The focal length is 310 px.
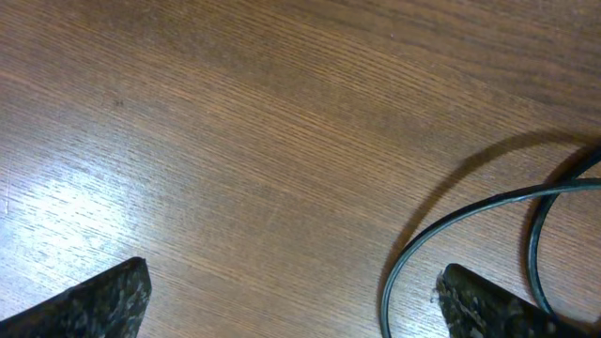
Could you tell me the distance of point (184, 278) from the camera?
0.681 ft

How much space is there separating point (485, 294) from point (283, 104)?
0.470 feet

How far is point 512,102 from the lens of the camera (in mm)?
174

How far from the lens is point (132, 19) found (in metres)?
0.188

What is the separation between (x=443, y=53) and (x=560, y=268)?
14.8 centimetres

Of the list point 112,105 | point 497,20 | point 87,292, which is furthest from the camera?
point 112,105

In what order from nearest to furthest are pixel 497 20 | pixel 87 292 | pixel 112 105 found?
1. pixel 87 292
2. pixel 497 20
3. pixel 112 105

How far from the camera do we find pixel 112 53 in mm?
192

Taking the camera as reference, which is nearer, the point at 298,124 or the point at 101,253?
the point at 298,124

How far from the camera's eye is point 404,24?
0.174 metres

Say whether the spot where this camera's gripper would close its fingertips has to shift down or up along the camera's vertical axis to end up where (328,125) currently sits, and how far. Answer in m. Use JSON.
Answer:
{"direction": "up", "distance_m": 0.061}

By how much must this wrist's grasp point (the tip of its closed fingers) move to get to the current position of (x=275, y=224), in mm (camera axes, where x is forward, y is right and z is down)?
(101, -15, 2)

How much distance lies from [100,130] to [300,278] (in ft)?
0.536

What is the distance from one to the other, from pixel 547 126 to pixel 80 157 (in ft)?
0.958

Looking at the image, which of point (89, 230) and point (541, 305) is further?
point (89, 230)

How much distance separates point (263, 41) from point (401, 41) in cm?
8.1

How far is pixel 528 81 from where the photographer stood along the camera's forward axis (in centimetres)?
17.2

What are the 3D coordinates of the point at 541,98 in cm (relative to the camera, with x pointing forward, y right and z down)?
(17.2, 13.7, -4.1)

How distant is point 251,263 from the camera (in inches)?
7.93

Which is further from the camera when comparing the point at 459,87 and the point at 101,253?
the point at 101,253

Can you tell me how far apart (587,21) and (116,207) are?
0.994 ft

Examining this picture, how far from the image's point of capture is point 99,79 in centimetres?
19.5

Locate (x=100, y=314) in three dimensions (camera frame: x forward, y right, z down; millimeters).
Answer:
(71, -47, 34)

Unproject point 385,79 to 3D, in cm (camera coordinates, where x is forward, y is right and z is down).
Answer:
(17.9, 5.0, -5.3)

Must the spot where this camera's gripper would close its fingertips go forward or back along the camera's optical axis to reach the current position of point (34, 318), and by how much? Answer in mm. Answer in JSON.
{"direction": "back", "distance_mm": 37}

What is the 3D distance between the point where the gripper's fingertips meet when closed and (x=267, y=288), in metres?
0.119

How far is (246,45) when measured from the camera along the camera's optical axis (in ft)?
0.602
